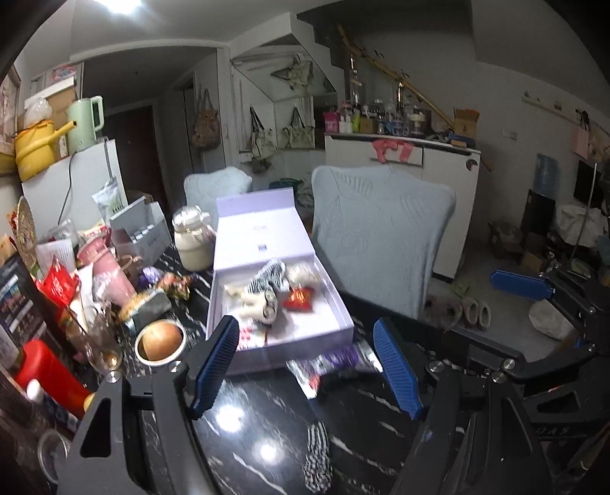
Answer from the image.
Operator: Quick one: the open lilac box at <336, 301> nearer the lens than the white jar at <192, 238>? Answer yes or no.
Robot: Yes.
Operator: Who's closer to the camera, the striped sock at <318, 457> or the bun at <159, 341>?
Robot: striped sock
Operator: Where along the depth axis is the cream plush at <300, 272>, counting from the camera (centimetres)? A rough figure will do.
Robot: 46
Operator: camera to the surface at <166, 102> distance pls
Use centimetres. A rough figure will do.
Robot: 247
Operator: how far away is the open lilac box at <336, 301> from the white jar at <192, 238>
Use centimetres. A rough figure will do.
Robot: 37
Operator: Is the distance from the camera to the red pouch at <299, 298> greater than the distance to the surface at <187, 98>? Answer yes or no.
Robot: No.
